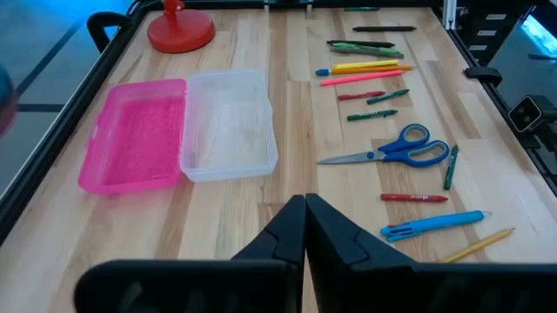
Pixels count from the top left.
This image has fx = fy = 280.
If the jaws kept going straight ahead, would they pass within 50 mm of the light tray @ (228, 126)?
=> No.
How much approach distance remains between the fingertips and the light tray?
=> ~354 mm.
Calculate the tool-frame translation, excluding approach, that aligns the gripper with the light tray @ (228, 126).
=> 96 mm to the left, 52 mm down.
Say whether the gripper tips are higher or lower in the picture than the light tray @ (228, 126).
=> Lower.
